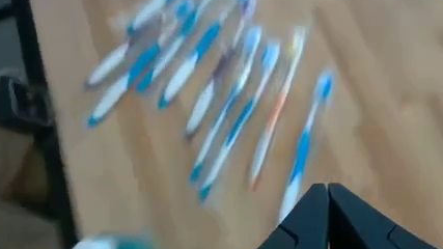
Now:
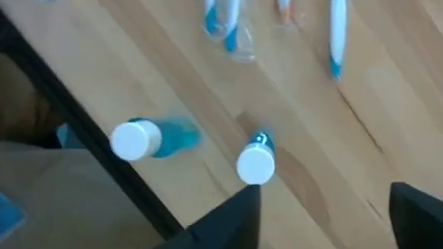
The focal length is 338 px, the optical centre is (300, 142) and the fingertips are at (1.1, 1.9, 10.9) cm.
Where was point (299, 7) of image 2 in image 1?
[262, 183]
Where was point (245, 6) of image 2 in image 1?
[223, 172]
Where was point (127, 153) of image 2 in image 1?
out of view
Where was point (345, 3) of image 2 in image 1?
[297, 189]
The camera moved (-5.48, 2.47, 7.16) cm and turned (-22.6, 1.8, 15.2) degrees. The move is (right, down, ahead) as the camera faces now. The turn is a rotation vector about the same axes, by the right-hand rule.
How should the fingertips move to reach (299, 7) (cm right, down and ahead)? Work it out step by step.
In image 1: (262, 183)
Lens distortion: small
With the camera's turn undone = (262, 183) rotated by (22.6, -1.8, -15.2) degrees = (244, 59)
Parallax in x = 244 - 299 = -55 px
Pixels from centre = 244 - 300 = -56 px
Depth = (focal length · move right - pixels from centre · move ahead) / parallax = (338 · (-5.48) - (-56) · 7.16) / (-55) = (-1852.24 - (-400.96)) / (-55) = -1451.28 / (-55) = 26.4 cm
Right of the camera = (x - centre x) · depth / focal length = (299 - 300) · 26.4 / 338 = -0.1 cm
Down from the camera = (y - centre y) · depth / focal length = (7 - 142) · 26.4 / 338 = -10.5 cm
Offset = (right, down, depth) - fingertips = (-0.1, -10.5, 26.4) - (1.1, 1.9, 10.9) = (-1.2, -12.4, 15.5) cm
Between the fingers? no
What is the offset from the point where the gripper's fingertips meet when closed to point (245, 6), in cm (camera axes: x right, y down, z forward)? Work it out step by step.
In image 1: (223, 172)
Lens distortion: small
With the camera's turn undone = (223, 172) rotated by (22.6, -1.8, -15.2) degrees = (202, 59)
Parallax in y = 59 - 6 = 53 px
Pixels from centre = 59 - 142 = -83 px
Depth = (focal length · move down - pixels from centre · move ahead) / parallax = (338 · 2.47 - (-83) · 7.16) / 53 = (834.86 - (-594.28)) / 53 = 1429.14 / 53 = 27.0 cm
Right of the camera = (x - centre x) · depth / focal length = (245 - 300) · 27.0 / 338 = -4.4 cm
Down from the camera = (y - centre y) · depth / focal length = (6 - 142) · 27.0 / 338 = -10.9 cm
Offset = (right, down, depth) - fingertips = (-4.4, -10.9, 27.0) - (1.1, 1.9, 10.9) = (-5.5, -12.8, 16.1) cm
Between the fingers? no
